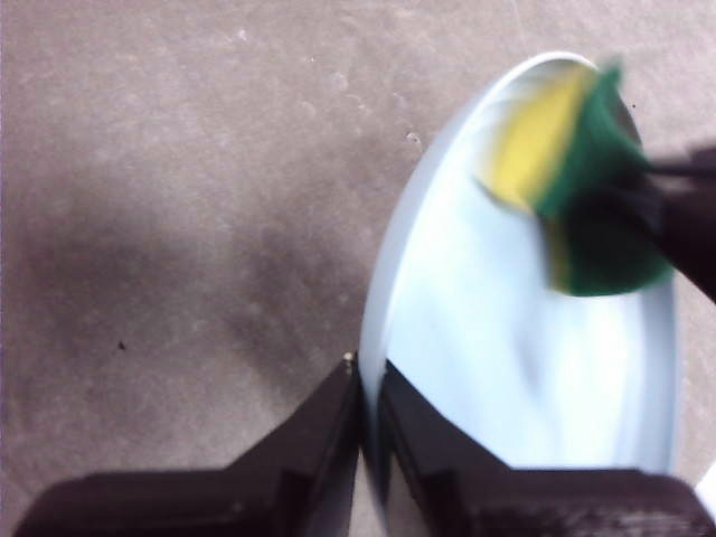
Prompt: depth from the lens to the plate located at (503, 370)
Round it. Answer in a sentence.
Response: Its depth is about 0.17 meters.

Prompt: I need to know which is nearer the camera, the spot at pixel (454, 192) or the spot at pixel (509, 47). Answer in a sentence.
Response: The nearer one is the spot at pixel (454, 192).

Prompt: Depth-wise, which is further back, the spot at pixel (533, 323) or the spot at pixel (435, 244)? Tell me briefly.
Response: The spot at pixel (533, 323), by depth.

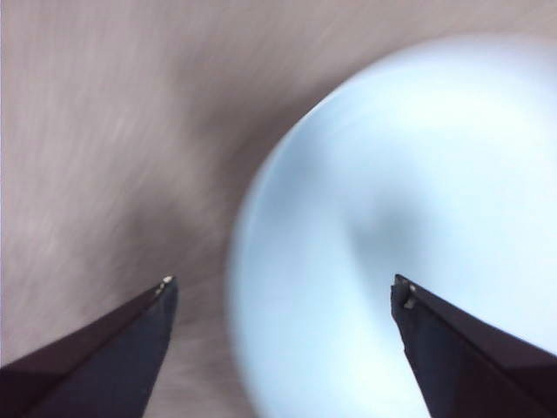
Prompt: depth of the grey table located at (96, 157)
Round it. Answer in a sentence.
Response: Its depth is about 0.22 meters.

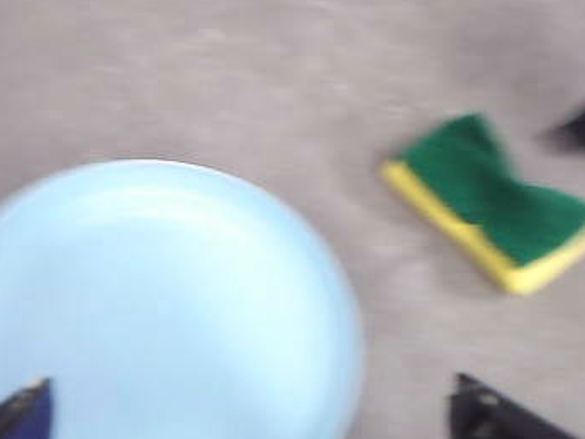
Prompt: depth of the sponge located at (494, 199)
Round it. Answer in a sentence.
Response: Its depth is about 0.44 meters.

